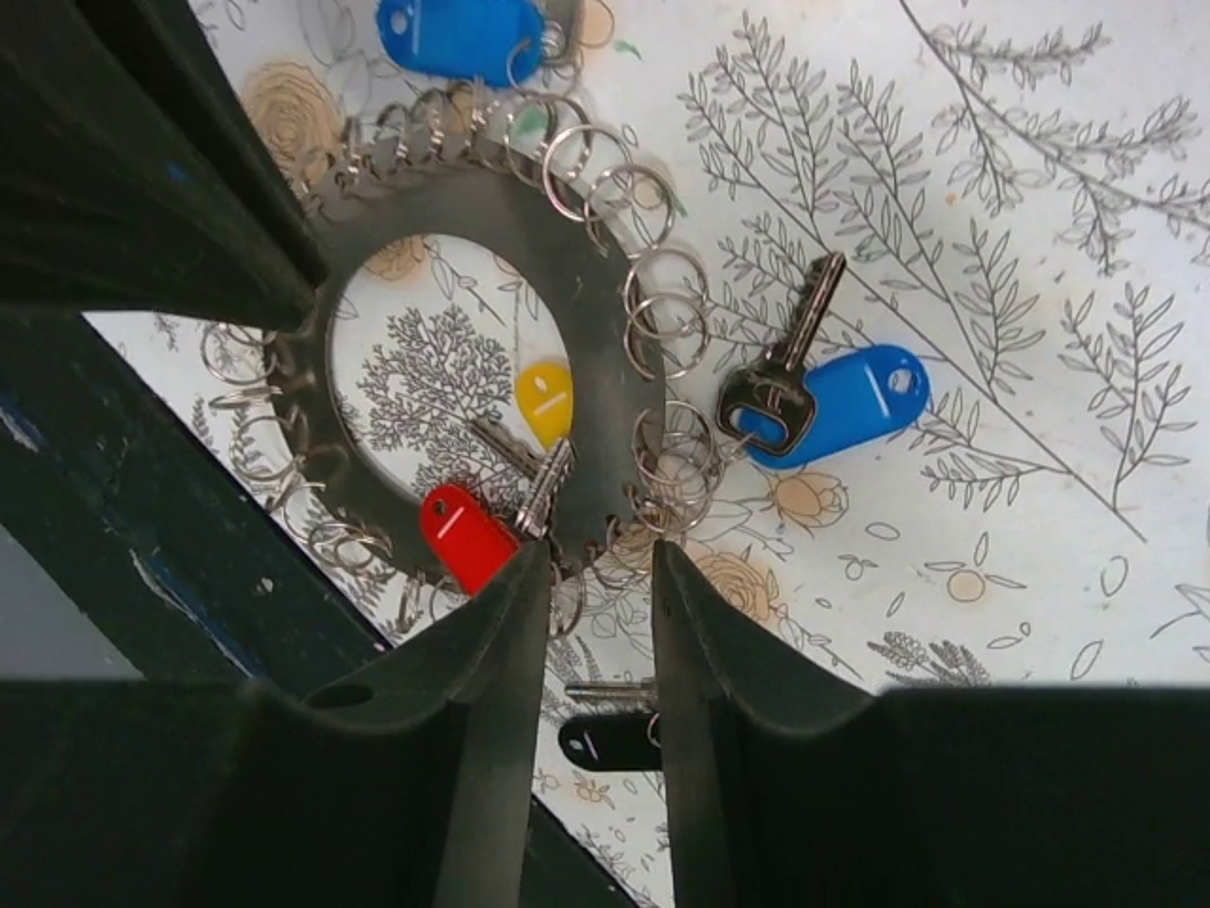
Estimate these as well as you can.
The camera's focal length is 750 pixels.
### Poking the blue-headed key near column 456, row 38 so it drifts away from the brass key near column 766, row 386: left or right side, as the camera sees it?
right

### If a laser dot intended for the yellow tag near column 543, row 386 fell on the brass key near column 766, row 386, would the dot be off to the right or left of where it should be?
right

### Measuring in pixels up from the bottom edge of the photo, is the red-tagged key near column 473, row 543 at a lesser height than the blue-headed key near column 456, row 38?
yes

